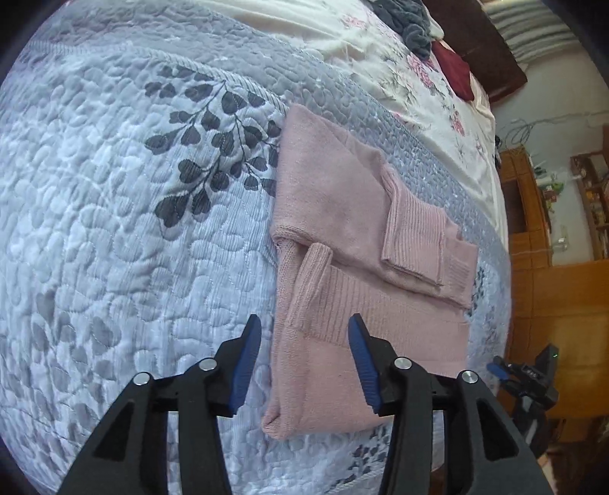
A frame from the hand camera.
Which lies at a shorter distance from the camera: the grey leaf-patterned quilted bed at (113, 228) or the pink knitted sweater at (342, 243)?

grey leaf-patterned quilted bed

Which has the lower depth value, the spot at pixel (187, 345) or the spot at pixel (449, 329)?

spot at pixel (187, 345)

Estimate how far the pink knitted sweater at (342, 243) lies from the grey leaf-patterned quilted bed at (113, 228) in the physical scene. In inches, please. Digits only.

8.7

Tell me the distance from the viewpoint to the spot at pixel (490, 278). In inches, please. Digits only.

21.4

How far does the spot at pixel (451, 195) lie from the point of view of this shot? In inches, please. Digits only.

19.2

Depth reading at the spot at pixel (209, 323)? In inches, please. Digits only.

6.7

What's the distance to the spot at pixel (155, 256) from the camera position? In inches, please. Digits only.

6.0

